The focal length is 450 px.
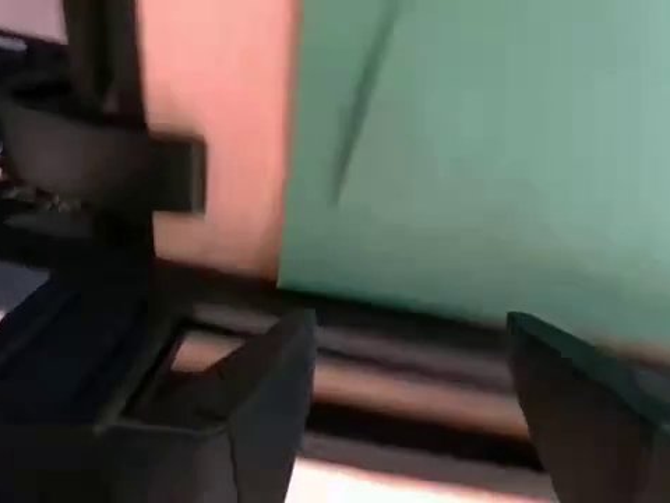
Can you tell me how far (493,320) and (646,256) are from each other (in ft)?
0.180

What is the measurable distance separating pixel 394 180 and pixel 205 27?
6.9 cm

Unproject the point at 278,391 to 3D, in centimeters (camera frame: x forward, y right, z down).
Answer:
(7.5, -0.9, 2.3)

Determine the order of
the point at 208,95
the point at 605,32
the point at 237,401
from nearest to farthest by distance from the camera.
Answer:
the point at 237,401 → the point at 605,32 → the point at 208,95

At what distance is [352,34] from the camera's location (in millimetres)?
122

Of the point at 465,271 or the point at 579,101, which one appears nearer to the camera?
the point at 579,101

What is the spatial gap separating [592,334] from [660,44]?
9.9cm

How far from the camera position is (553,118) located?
122 mm

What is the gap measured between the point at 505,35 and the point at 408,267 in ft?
0.250

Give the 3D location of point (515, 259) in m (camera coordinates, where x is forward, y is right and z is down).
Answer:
(0.147, 0.061, 0.003)

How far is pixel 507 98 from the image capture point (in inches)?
4.79

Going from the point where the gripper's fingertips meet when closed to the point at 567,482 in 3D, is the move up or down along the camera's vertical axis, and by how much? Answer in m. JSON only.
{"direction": "down", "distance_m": 0.022}

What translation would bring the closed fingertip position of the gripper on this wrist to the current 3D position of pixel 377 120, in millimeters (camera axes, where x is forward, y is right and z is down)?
(24, -7, -57)

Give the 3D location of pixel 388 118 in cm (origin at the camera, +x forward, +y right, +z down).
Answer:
(13.1, 1.6, -3.9)

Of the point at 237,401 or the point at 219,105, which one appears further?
the point at 219,105

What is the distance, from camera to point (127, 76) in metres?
0.139

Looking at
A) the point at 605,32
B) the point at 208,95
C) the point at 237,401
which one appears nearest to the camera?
the point at 237,401

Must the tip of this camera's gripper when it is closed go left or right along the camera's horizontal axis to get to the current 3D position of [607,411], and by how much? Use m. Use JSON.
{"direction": "right", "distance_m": 0.021}

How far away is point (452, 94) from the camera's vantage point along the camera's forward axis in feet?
0.407

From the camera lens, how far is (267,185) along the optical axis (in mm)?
150

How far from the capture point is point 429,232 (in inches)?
5.84

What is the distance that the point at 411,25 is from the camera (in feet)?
0.383

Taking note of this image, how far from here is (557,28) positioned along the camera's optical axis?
11.0cm

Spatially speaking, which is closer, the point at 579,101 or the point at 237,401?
the point at 237,401

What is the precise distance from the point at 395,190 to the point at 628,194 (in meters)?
0.071

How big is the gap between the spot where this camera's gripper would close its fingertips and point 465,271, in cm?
5.2

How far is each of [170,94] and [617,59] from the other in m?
0.126
